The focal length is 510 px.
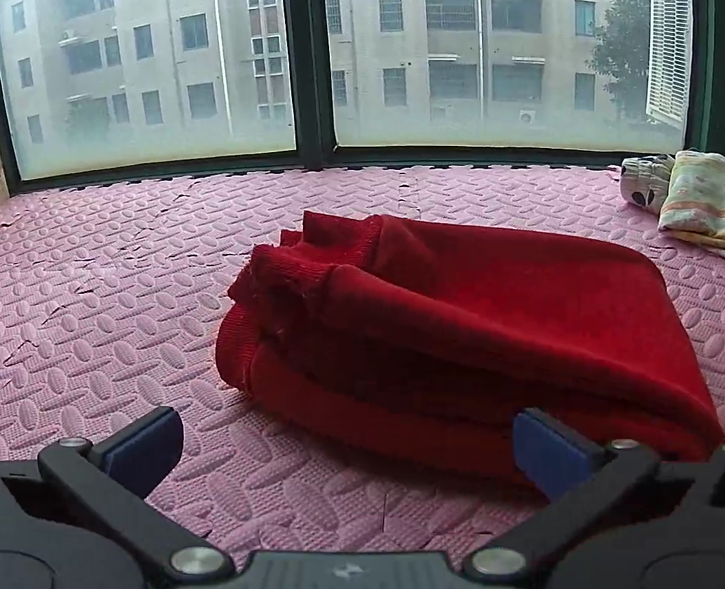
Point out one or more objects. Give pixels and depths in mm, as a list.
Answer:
- pink foam floor mat [86,334]: 346 mm
- folded red sweater [457,320]: 208 mm

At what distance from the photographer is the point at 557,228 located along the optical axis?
0.472m

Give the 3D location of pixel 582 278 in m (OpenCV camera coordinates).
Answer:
(0.122, -0.009, 0.266)

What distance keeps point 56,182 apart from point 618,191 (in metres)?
0.880

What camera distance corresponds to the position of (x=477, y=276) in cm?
27.3

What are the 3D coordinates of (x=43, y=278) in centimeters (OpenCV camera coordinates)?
(-32.0, -1.5, 44.5)

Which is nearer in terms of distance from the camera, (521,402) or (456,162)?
(521,402)

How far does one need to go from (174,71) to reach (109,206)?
0.247 meters

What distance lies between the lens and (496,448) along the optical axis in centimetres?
20.2

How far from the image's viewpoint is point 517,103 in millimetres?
683

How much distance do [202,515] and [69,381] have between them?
15.6 centimetres

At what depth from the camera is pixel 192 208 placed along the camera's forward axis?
1.933ft

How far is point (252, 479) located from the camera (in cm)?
22.4

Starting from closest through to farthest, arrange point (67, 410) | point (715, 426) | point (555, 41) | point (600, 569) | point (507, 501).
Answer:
point (600, 569)
point (715, 426)
point (507, 501)
point (67, 410)
point (555, 41)

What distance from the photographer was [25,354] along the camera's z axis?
324 mm

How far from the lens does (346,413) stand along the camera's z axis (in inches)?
9.11

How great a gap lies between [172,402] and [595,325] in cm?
23.3

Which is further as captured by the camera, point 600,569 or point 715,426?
point 715,426
